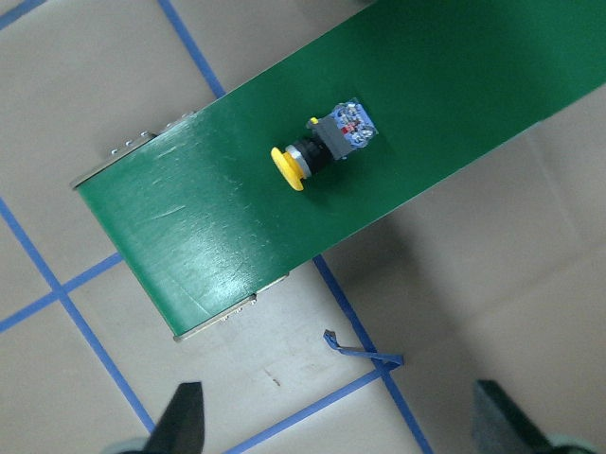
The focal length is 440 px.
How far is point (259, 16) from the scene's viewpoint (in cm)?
40.7

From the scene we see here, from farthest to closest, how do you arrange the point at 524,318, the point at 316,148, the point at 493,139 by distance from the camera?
1. the point at 524,318
2. the point at 493,139
3. the point at 316,148

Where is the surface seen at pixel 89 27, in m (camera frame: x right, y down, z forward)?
(-0.201, -0.184, 0.403)

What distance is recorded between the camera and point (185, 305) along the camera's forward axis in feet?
1.21

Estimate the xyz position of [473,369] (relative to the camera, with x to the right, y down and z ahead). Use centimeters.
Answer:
(17.6, 15.1, 46.1)

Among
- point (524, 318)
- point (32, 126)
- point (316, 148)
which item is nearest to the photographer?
point (316, 148)

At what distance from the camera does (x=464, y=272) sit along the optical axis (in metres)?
0.45

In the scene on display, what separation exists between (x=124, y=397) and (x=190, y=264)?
19.4cm

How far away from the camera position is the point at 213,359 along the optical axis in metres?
0.45

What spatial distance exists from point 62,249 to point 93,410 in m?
0.17

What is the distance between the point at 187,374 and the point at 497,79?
399 mm

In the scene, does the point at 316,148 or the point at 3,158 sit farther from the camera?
the point at 3,158

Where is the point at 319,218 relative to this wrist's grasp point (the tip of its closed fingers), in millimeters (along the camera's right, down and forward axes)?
(-2, -65, 201)

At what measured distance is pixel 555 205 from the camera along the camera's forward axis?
44.0 centimetres

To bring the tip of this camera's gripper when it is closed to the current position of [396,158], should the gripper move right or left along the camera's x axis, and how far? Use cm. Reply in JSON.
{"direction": "right", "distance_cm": 6.1}

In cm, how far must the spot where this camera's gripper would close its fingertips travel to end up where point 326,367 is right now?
30.7

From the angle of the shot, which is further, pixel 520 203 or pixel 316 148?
pixel 520 203

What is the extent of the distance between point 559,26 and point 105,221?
397 mm

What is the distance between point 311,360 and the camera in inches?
17.84

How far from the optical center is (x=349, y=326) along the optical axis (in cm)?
45.0

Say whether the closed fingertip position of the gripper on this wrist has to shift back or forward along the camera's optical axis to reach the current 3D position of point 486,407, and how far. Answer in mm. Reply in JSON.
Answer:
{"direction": "back", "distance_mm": 28}

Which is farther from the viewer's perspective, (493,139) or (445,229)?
(445,229)

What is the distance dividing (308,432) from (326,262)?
0.18 m

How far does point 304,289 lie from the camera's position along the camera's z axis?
17.43 inches

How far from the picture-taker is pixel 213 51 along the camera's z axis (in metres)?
0.41

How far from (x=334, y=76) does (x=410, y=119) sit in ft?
0.23

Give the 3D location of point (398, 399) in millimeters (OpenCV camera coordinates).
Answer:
(96, 183, 461)
